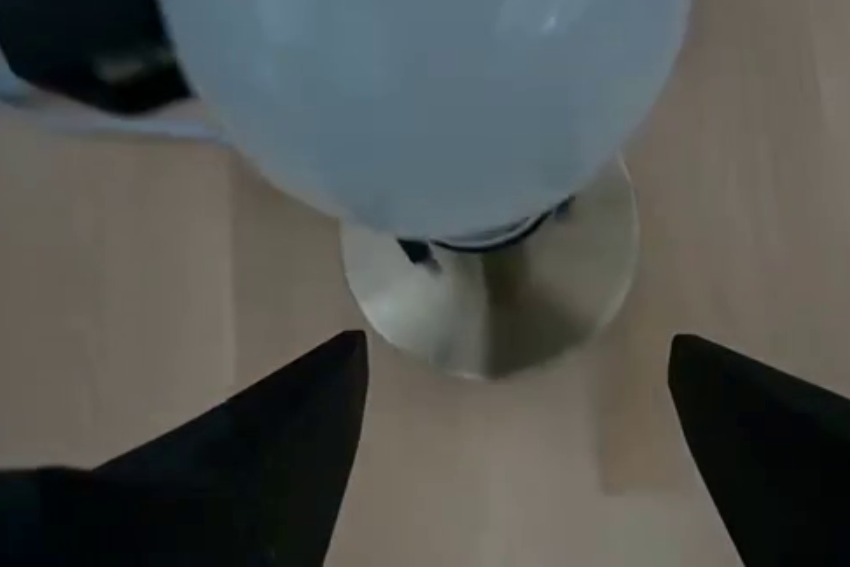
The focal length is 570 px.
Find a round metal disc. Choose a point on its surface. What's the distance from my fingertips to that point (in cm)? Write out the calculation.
Where the fingertips would meet: at (515, 351), depth ≈ 10.9 cm
Round metal disc: at (485, 312), depth ≈ 20.7 cm
Ahead = object depth − fingertip depth = 20.7 − 10.9 = 9.8 cm
Right of the fingertips ≈ -0.1 cm
Down from the fingertips ≈ 0.2 cm
Straight-line distance = √(ahead² + right² + down²) = √(9.8² + (-0.1)² + 0.2²) = 9.8 cm
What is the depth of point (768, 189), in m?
0.198
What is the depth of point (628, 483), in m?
0.191
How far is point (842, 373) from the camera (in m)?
0.185
